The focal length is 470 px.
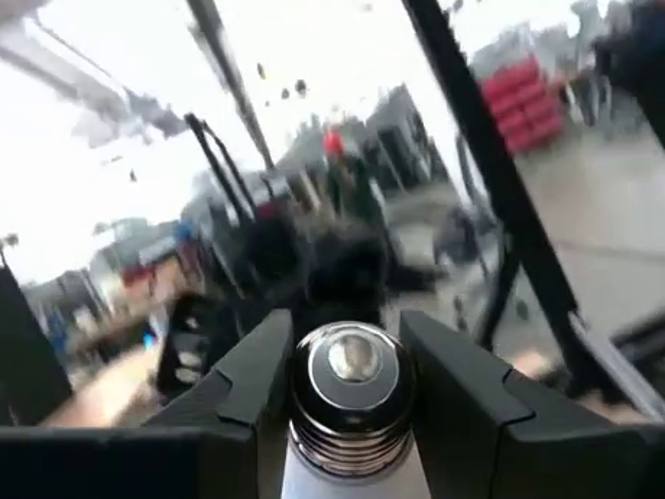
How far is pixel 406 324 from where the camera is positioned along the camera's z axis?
97mm

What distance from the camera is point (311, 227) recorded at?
0.28 metres

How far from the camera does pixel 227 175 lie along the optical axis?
6.660ft

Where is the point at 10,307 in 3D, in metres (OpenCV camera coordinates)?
(-1.733, 0.312, 2.419)

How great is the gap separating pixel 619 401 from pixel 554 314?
12.4 cm

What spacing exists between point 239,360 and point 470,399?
0.04 meters

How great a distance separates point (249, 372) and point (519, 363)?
77.1cm

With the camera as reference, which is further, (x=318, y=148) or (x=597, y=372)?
(x=318, y=148)

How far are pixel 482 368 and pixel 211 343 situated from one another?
194mm

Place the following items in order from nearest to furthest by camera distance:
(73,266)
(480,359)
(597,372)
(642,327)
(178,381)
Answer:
(480,359), (178,381), (597,372), (642,327), (73,266)

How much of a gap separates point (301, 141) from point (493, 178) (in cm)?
418.2

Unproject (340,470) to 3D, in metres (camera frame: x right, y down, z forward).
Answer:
(0.002, 0.046, 0.097)

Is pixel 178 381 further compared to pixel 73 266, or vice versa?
pixel 73 266

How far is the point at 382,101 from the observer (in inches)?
182.88

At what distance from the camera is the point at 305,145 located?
4.62m

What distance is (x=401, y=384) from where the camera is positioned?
0.303 feet

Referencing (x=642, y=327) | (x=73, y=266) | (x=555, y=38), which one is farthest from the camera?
(x=555, y=38)

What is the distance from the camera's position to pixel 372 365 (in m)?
0.10

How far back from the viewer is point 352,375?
94mm

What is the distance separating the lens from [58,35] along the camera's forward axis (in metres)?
2.87

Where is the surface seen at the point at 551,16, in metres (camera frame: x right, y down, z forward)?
(2.247, -2.395, 4.890)

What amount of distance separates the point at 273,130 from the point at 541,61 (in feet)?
9.51
